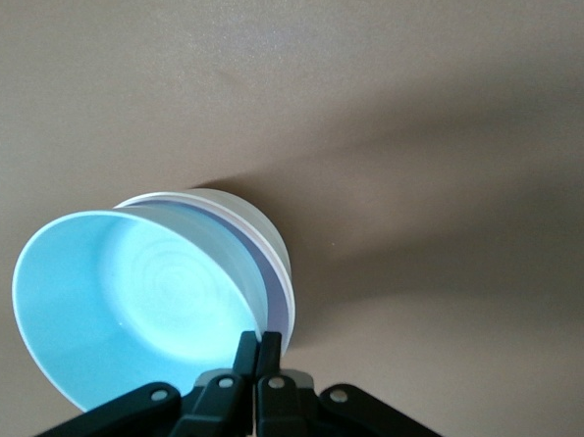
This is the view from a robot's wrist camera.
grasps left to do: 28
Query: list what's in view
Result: A light blue cup or bowl, a pale whitish one around it, a black gripper and a plain beige-grey surface.
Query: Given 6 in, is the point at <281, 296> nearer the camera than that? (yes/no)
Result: no
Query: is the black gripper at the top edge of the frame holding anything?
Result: The black gripper is at the bottom edge, not the top, and its jaws are up against the rims of the round containers.
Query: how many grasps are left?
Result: 28 grasps
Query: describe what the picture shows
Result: A black gripper at the rims of a light blue cup or bowl nested in a pale whitish one, on a plain beige-grey surface with a soft shadow to the right.
